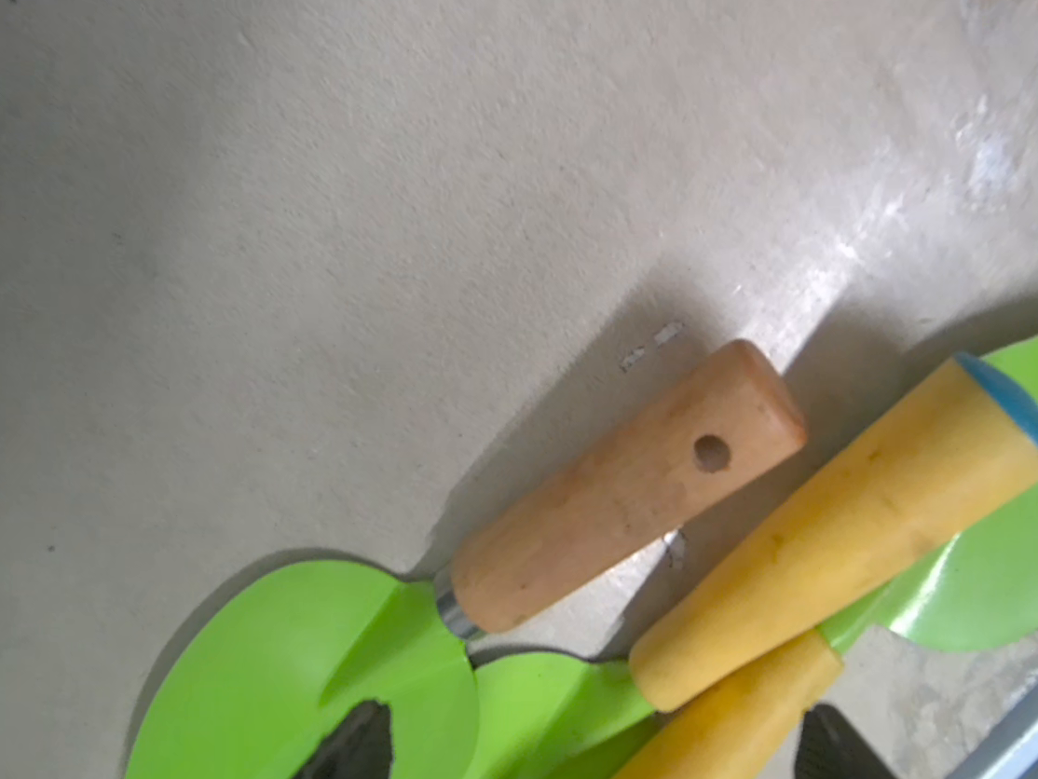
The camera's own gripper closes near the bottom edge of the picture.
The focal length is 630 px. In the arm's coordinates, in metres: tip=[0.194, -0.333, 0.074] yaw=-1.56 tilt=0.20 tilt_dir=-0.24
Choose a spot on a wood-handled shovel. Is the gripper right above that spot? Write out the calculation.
Wood-handled shovel: pixel (627, 497)
Where the gripper would land: (597, 579)
Gap right in the image ~ 0.006 m
Gap up in the image ~ 0.019 m
Image right, in the arm's axes = (cos(yaw), sin(yaw)) = (cos(-1.56), sin(-1.56)) = (0.011, -1.000)
Image up, in the arm's axes = (-sin(yaw), cos(yaw)) = (1.000, 0.011)
Move = gap right * image right + gap up * image up = 0.006 * (0.011, -1.000) + 0.019 * (1.000, 0.011) = (0.019, -0.006) m
New position = tip + move = (0.194, -0.333) + (0.019, -0.006) = (0.213, -0.339) m
Distance to move = sqrt(0.019**2 + (-0.006)**2) = 0.01992 m
Lined up (within 0.02 m)? 0.01992 < 0.02, so yes
